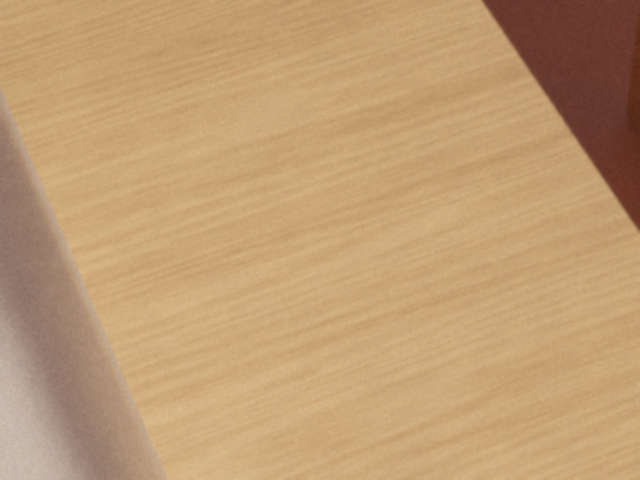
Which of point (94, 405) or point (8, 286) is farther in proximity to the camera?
point (94, 405)

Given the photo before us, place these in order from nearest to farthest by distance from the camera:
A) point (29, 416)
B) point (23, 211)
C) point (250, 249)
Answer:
point (23, 211) → point (29, 416) → point (250, 249)

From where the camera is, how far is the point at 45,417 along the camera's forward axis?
657 mm

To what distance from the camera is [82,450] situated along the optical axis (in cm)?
68.1

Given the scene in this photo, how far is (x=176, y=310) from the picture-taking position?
1146 mm

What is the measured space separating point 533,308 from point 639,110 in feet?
3.462

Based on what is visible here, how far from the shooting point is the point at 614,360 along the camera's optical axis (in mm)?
1122

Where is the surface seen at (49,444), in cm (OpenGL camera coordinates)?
(-7.8, -5.9, -66.5)

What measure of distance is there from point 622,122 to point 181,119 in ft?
3.401

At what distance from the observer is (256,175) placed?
1.201 meters

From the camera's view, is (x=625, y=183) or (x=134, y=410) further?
(x=625, y=183)

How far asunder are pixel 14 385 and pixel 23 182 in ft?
0.206

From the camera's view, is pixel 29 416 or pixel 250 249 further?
pixel 250 249

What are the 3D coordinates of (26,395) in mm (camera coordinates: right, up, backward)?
(-81, -43, -644)

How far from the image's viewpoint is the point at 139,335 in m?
1.137

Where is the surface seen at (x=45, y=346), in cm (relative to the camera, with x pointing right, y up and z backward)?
(-7.6, -2.9, -63.9)

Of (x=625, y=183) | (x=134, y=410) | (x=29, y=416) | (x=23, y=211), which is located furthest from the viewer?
(x=625, y=183)

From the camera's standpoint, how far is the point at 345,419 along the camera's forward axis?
1.103 metres

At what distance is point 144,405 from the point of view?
1110mm

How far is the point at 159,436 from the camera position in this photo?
1.099m

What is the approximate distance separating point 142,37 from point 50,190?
0.384ft

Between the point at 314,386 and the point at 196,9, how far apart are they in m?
0.264

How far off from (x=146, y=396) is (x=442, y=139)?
220mm
